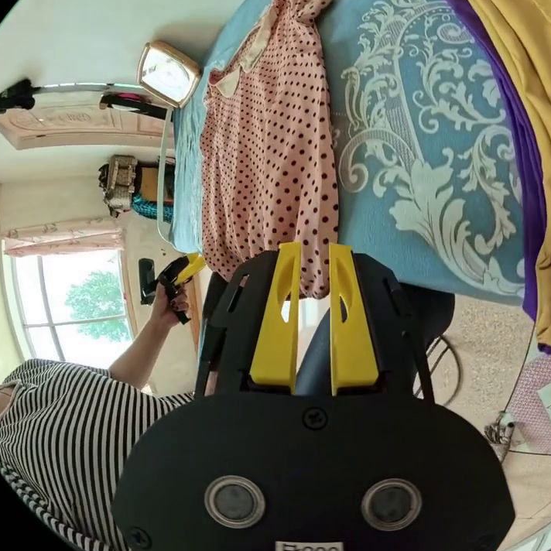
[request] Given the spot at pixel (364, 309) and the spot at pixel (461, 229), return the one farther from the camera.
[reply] The spot at pixel (461, 229)
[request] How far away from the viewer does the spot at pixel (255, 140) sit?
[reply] About 32.3 cm
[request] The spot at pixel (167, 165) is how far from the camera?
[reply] About 191.4 cm
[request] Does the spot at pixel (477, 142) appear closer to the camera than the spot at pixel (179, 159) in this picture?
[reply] Yes
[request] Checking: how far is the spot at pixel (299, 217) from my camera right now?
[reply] About 22.9 cm
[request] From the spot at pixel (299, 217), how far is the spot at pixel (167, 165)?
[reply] About 228.0 cm
